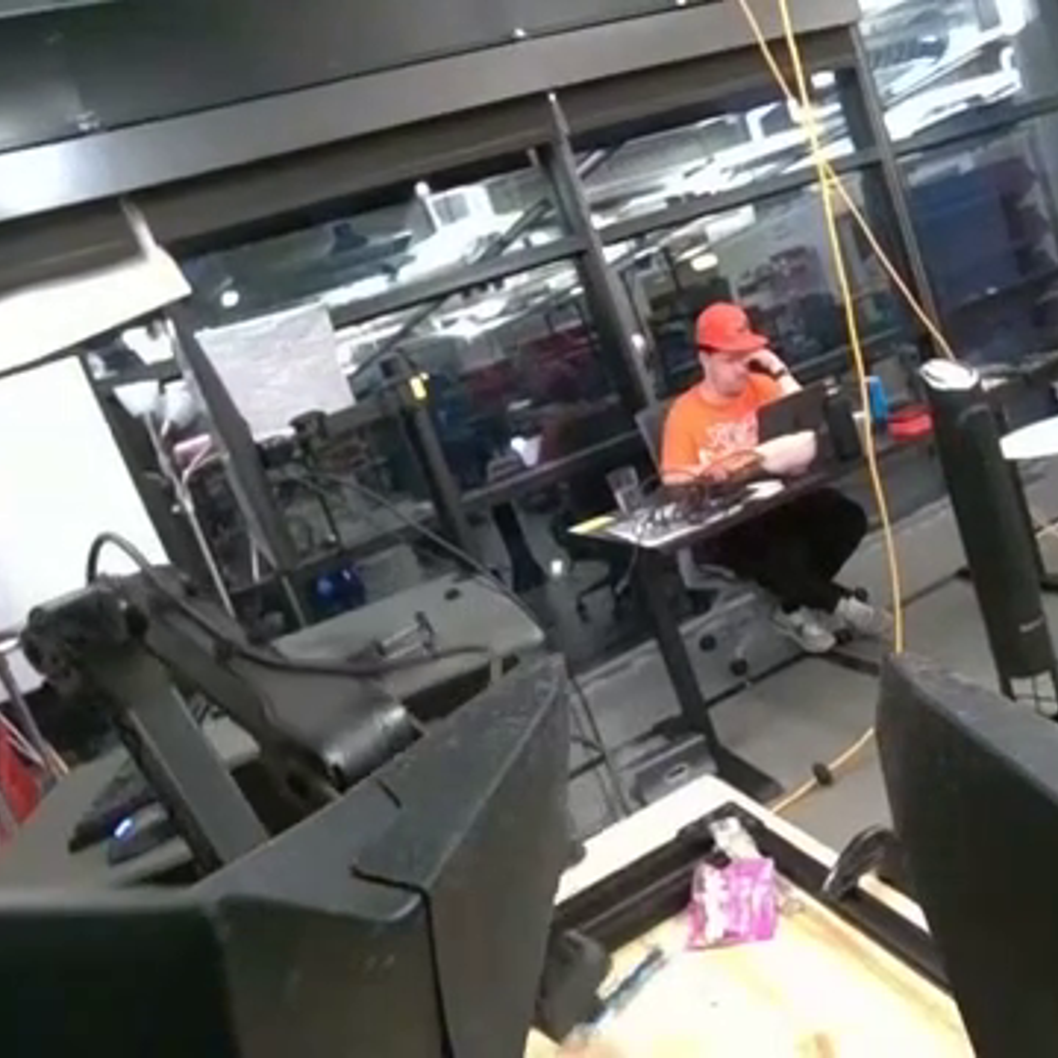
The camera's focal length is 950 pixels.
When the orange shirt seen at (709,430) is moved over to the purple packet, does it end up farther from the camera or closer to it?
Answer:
closer
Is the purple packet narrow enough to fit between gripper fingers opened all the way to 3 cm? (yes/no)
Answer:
no
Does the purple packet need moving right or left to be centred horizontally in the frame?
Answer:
left
